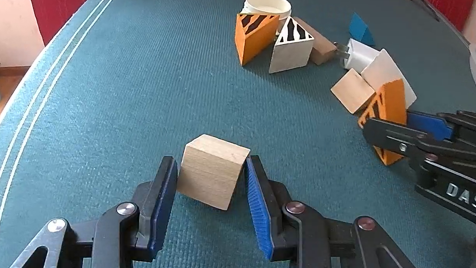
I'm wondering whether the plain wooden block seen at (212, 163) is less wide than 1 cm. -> No
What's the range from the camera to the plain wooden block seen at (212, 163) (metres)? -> 0.114 m
